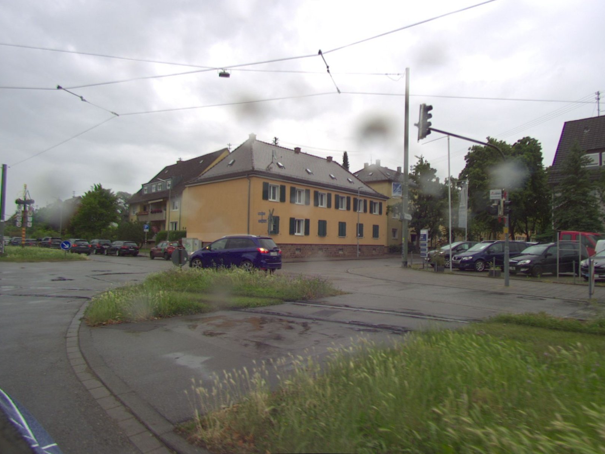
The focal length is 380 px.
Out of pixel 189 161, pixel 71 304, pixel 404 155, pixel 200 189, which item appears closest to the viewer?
pixel 71 304

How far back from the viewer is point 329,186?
1461 inches

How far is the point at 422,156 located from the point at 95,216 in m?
47.5

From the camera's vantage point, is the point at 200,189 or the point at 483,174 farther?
the point at 200,189

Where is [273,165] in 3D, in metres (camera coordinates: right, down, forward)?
(-2.62, -5.43, 34.37)

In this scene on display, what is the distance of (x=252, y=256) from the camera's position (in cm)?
1557

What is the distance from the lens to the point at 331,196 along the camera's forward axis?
37260 mm

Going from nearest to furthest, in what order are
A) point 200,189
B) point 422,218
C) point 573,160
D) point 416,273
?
point 416,273 < point 573,160 < point 200,189 < point 422,218

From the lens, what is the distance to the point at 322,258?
3558cm

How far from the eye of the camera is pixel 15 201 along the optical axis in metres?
32.4

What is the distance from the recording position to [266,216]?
102 feet

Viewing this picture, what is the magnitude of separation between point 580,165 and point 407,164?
14576mm

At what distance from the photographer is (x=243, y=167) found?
107 ft

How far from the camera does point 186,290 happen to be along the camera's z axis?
1039 centimetres

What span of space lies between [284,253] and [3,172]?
24560mm

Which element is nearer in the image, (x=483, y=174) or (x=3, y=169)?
(x=3, y=169)

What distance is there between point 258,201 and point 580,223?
2390 centimetres

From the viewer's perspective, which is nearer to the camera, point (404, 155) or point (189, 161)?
point (404, 155)

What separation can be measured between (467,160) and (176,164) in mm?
45428

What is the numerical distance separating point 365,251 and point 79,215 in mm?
40658

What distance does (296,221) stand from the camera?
34.1 metres

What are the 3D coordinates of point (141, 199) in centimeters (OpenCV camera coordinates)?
(-2336, -381, 5584)

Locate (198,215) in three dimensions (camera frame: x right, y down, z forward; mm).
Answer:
(-9764, -1019, 35822)
